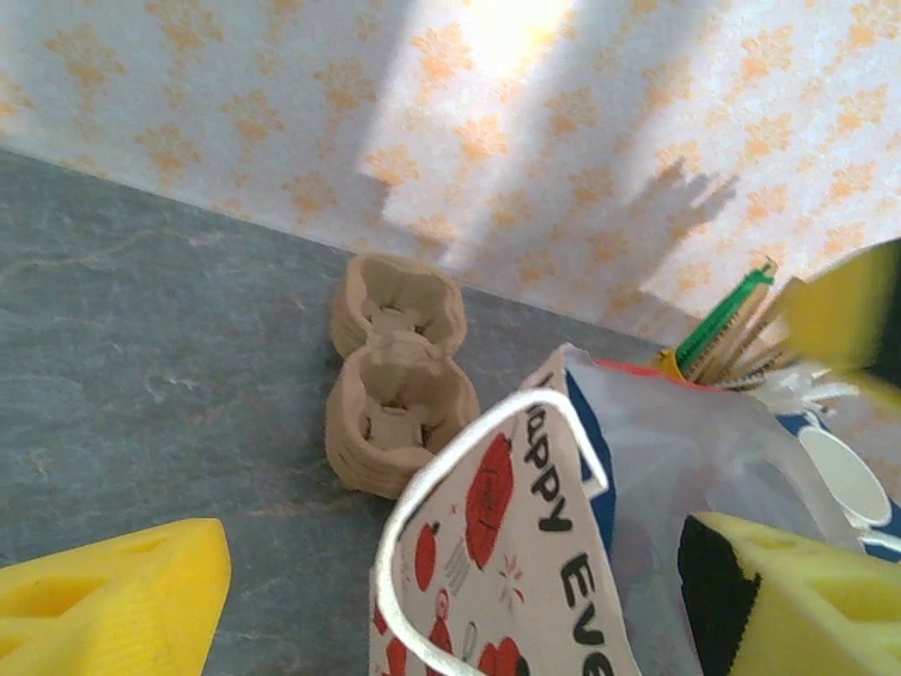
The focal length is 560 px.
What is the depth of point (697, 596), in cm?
8.7
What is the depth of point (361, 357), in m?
0.410
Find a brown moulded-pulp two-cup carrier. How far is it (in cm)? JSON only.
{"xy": [401, 400], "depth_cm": 44.5}
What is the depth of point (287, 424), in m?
0.446
